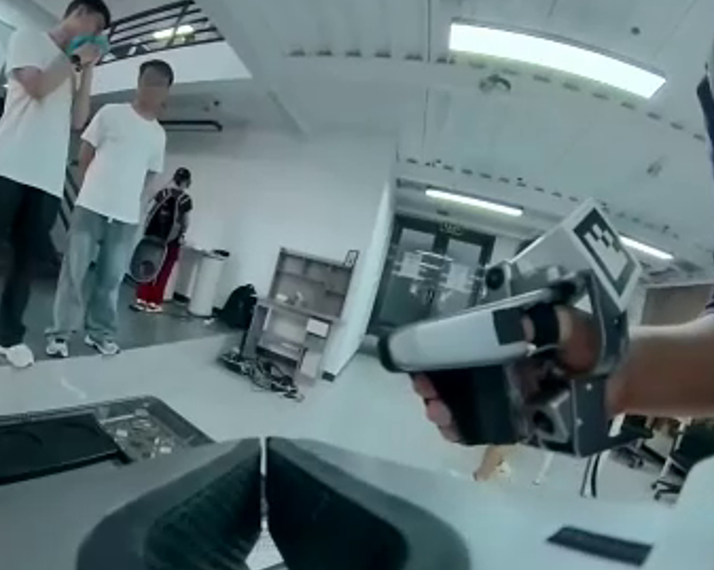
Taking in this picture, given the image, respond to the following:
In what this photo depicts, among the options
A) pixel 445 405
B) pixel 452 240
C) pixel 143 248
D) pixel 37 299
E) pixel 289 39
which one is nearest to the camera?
pixel 445 405

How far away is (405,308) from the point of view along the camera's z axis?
239.61 inches

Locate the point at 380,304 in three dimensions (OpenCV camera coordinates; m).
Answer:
(0.442, 0.356, 6.121)

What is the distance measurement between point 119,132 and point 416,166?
147.55 inches

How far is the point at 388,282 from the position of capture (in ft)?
20.08

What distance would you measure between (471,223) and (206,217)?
445.7 centimetres

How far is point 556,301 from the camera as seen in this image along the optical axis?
0.20 metres

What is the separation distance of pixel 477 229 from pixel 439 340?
6.25 meters

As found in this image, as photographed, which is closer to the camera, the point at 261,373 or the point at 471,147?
the point at 261,373

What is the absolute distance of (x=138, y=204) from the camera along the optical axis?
4.930ft

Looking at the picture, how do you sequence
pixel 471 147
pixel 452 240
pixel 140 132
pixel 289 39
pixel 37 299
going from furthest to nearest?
1. pixel 452 240
2. pixel 471 147
3. pixel 289 39
4. pixel 37 299
5. pixel 140 132

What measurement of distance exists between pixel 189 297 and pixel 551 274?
4154 millimetres

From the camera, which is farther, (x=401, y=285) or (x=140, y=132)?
(x=401, y=285)

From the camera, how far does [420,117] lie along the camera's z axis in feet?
10.49

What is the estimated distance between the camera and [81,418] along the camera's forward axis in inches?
14.48

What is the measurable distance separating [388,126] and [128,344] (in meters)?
3.40

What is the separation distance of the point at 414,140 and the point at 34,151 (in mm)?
3703

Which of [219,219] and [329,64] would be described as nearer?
[329,64]

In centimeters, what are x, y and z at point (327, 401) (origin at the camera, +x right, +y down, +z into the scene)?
(-24.6, 109.4, 291.5)

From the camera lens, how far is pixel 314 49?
2.33 metres

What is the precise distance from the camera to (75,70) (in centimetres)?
81.3

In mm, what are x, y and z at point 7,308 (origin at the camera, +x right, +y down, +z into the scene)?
(-1515, 109, 873)

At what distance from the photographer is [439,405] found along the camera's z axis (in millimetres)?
207
